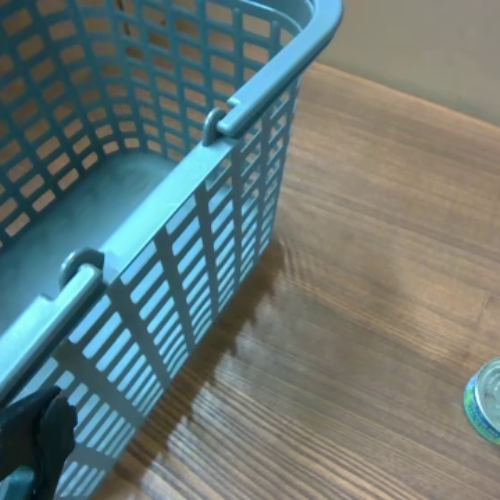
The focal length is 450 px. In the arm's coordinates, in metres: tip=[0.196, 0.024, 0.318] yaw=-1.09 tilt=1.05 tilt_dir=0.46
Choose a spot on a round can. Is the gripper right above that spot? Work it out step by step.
Round can: pixel (499, 386)
Where the gripper would land: below the picture
Offset right in the picture ≈ 0.196 m
Offset up in the picture ≈ 0.102 m
Picture right, in the arm's axes = (cos(yaw), sin(yaw)) = (cos(-1.09), sin(-1.09)) = (0.462, -0.887)
Picture up, in the arm's axes = (-sin(yaw), cos(yaw)) = (0.887, 0.462)
Move = offset right × picture right + offset up × picture up = 0.196 × (0.462, -0.887) + 0.102 × (0.887, 0.462) = (0.181, -0.127) m
Goal = tip + move = (0.196, 0.024) + (0.181, -0.127) = (0.377, -0.103) m
Length of the move = √(0.181² + (-0.127)²) = 0.221 m
Lined up (within 0.02 m)? 0.221 ≥ 0.02, so no
